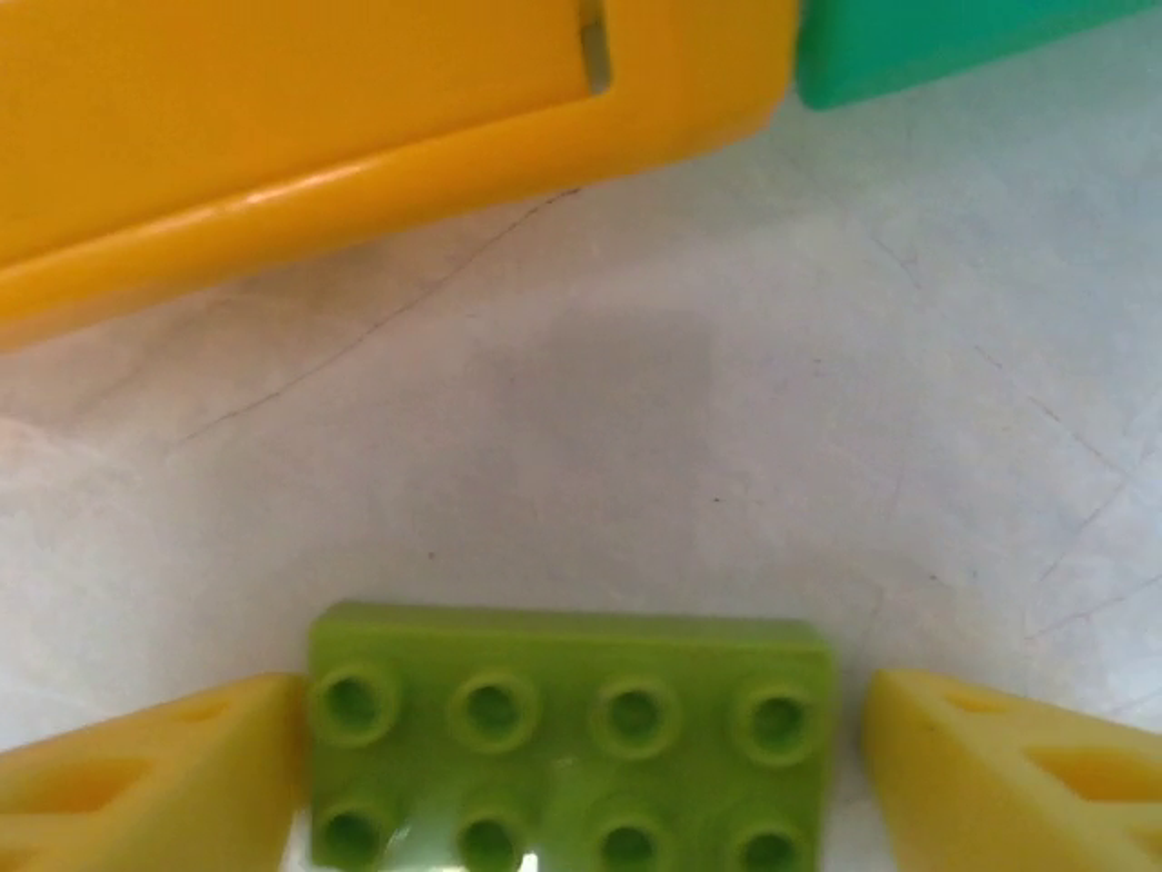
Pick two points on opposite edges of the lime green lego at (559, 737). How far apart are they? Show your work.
True size ≈ 6.1 cm
Opposite edges: (313, 737), (828, 737)
Size in the image = 828 - 313 = 515 px
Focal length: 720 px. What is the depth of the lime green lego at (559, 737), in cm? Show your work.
Distance from the camera = focal length · true size / size in the image = 720 · 6.1 / 515 = 8.5 cm
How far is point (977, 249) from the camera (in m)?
0.089
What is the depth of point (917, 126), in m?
0.088
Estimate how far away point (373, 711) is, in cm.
8.6
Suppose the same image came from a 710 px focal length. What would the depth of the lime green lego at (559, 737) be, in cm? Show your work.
Distance from the camera = focal length · true size / size in the image = 710 · 6.1 / 515 = 8.4 cm
